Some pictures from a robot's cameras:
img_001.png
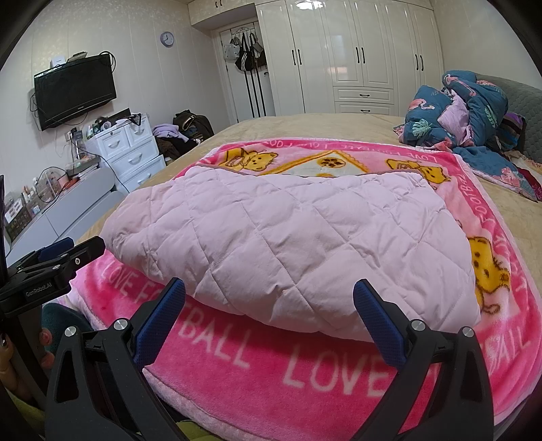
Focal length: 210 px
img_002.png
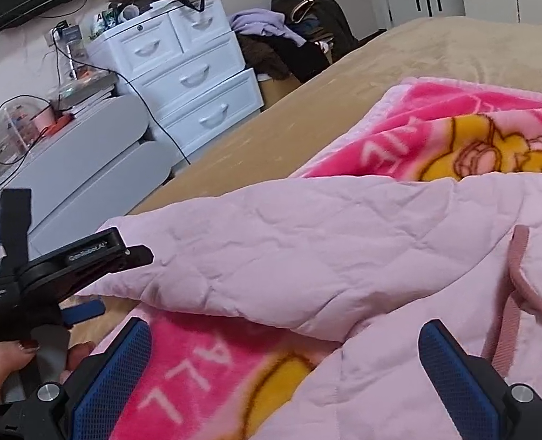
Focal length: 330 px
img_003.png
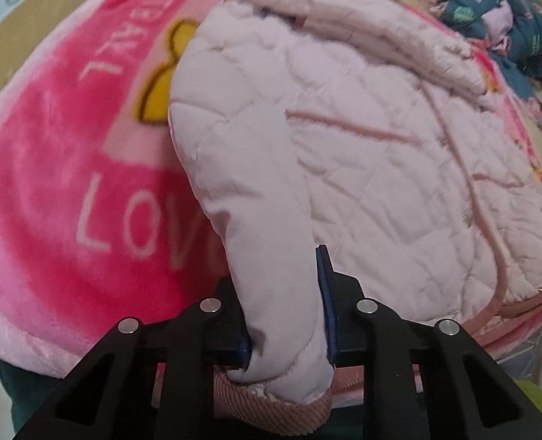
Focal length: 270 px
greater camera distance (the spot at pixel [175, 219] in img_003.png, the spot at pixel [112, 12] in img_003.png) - The spot at pixel [112, 12] in img_003.png
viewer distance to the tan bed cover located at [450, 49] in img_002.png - 732 millimetres
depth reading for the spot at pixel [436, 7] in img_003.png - 648 millimetres
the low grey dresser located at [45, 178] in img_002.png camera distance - 873 millimetres
